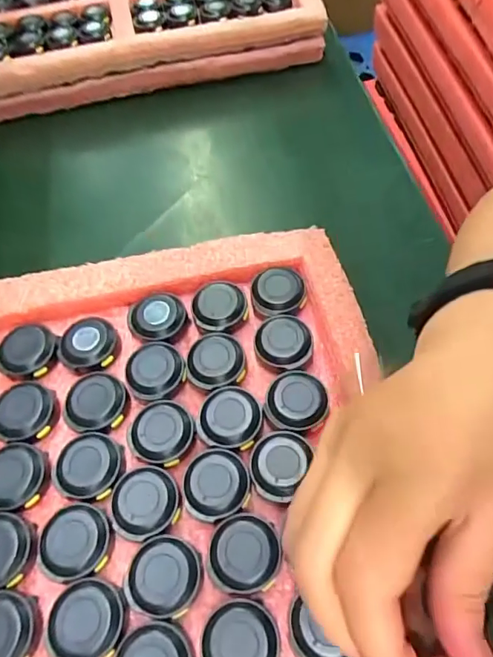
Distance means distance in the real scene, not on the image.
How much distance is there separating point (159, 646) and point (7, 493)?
91 millimetres

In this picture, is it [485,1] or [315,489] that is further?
[485,1]

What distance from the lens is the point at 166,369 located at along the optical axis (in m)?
0.236

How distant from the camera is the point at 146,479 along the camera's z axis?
21.3 centimetres

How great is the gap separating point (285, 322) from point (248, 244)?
0.174 feet

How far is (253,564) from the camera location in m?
0.193

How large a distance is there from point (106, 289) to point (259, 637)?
178 mm

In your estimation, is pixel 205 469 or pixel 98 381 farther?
pixel 98 381

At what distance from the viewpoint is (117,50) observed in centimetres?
44.8

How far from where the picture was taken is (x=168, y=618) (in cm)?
18.8

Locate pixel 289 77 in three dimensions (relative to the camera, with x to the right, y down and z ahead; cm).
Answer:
(4.3, -25.5, 49.6)

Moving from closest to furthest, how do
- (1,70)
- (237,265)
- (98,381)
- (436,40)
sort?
(98,381) < (237,265) < (1,70) < (436,40)

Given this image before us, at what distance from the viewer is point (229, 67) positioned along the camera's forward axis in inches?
18.66

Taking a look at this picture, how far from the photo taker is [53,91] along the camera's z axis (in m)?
0.458

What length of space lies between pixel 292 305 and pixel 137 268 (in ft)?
0.285

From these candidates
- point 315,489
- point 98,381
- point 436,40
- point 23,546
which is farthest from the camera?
point 436,40

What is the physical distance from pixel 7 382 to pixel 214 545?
13.6cm

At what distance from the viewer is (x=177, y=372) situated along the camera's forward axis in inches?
9.50

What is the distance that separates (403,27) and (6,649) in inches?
38.01

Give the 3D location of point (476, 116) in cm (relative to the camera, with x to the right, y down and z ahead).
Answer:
(28.0, -25.9, 59.6)

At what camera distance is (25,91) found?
1.483 ft

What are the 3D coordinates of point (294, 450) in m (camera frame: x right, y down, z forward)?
(0.021, 0.053, 0.214)

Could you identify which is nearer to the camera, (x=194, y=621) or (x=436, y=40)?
(x=194, y=621)
